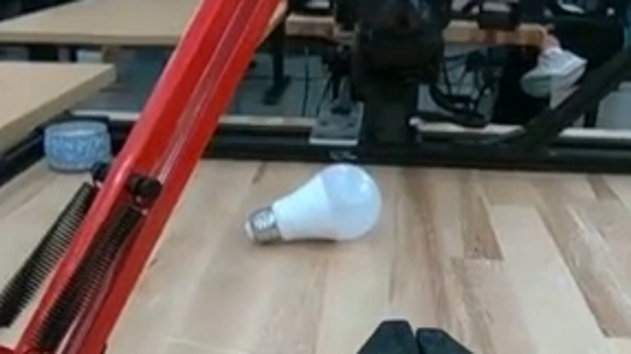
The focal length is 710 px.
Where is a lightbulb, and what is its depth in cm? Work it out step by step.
Location: (324, 203)
Endpoints: (270, 204), (380, 201)
Span in the image = sqrt((380 - 270)^2 + (204 - 201)^2) = 110 px
True span: about 8.4 cm
Depth = focal length * true span / span in the image = 710 * 8.4 / 110 = 54.2 cm
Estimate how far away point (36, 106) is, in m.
0.807
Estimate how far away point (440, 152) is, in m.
0.703
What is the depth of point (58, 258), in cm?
22.3
